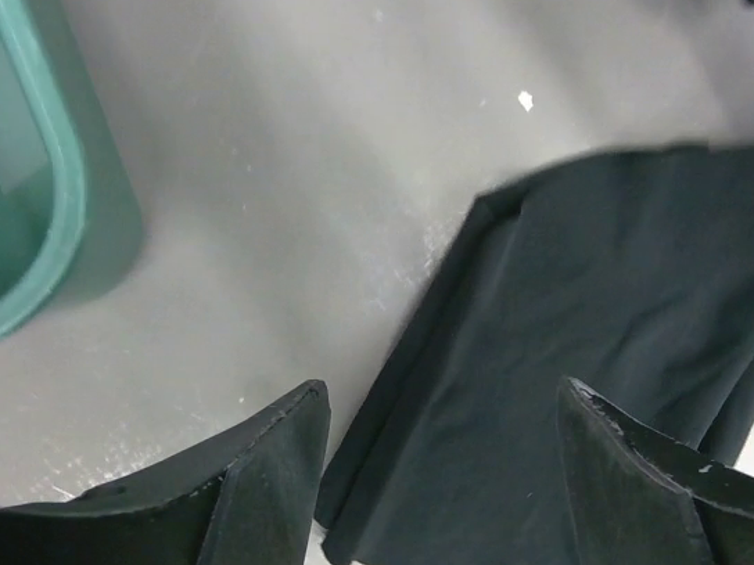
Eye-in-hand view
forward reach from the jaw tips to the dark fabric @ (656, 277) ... 2.8 inches
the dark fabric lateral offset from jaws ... Right by 3.4 inches
